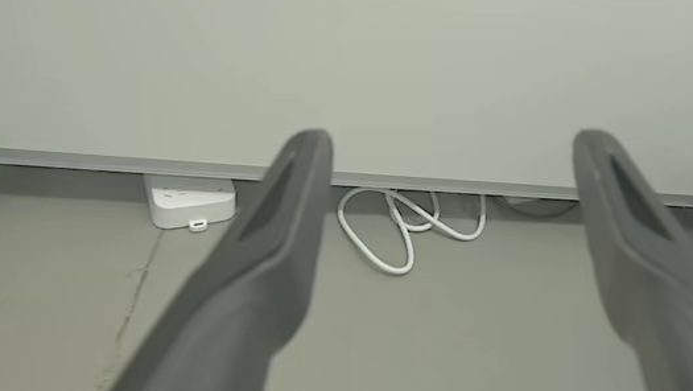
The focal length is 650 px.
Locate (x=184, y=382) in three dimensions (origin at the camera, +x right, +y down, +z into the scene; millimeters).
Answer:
(-16, 18, 71)

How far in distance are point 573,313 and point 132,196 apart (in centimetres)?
55.4

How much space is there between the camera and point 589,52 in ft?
2.296

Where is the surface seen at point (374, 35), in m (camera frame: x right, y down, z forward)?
(0.030, -0.171, 0.685)

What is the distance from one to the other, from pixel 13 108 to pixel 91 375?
0.953ft

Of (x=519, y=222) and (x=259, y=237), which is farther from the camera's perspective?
(x=519, y=222)

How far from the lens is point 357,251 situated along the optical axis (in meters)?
0.817

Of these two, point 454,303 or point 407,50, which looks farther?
point 454,303

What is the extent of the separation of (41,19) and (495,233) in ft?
1.900

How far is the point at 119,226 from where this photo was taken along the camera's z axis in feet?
2.660

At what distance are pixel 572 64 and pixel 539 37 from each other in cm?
5.8

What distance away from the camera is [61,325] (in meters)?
0.701

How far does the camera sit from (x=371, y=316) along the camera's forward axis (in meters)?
0.745

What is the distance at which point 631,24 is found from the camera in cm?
67.7

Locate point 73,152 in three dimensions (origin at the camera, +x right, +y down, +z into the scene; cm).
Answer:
(-29.5, -5.0, 77.6)

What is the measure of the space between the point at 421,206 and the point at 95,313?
1.314 feet

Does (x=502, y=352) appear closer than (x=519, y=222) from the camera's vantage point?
Yes

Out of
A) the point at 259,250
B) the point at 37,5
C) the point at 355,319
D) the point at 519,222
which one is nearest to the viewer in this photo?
the point at 259,250

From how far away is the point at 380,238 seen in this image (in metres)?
0.838

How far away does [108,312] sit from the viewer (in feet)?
2.352

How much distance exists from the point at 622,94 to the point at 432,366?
387 millimetres

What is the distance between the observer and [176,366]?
72 mm

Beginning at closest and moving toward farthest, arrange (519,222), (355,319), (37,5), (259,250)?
(259,250), (37,5), (355,319), (519,222)
